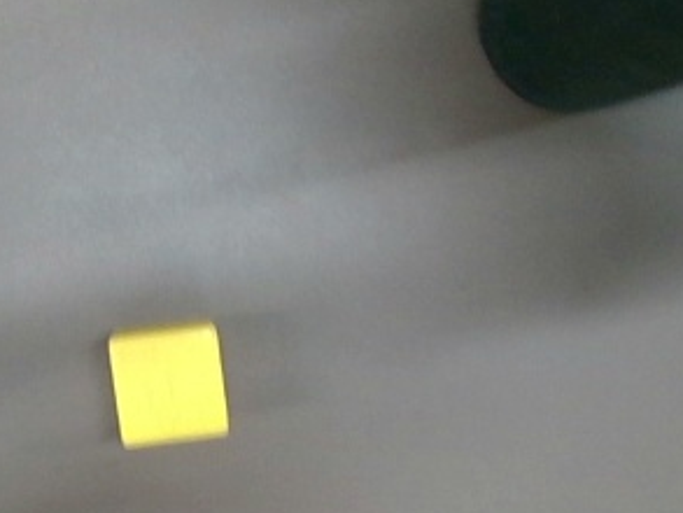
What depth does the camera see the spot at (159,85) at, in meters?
about 0.445 m

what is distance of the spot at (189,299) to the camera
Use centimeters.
about 44.9 cm

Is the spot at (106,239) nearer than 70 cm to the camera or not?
yes

